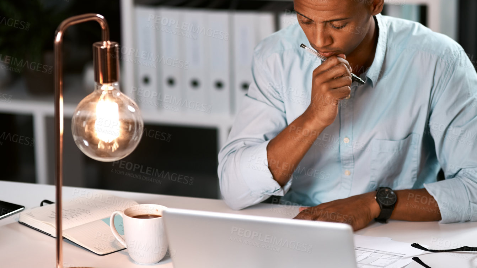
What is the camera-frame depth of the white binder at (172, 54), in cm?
232.8
